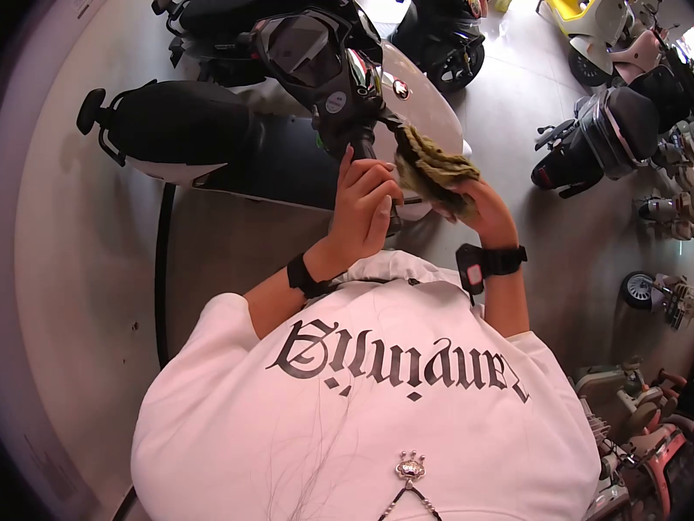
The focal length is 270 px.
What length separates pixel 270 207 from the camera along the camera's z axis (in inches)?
50.54

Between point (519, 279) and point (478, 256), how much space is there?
7.2 centimetres

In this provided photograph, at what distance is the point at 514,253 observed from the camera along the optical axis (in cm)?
31.3

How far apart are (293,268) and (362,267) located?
141 mm

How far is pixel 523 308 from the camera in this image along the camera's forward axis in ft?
1.049

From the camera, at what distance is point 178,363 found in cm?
20.2

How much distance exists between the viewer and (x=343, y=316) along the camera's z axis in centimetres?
22.7

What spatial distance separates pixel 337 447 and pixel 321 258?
0.767ft

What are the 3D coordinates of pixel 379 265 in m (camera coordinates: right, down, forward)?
(0.054, 0.009, 0.443)

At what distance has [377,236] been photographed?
278mm

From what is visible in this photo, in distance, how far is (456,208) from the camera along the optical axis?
31.9cm

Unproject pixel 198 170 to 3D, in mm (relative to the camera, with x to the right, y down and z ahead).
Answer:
(-697, -407, 1053)

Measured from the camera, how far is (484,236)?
325 mm

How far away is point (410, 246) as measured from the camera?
1.354 m

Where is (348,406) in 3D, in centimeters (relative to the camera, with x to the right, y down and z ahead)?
(0.0, 10.0, 16.3)

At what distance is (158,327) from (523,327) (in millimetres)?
2156

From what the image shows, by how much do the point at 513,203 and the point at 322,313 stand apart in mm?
1475

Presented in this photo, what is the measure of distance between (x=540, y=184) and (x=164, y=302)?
247.5 centimetres
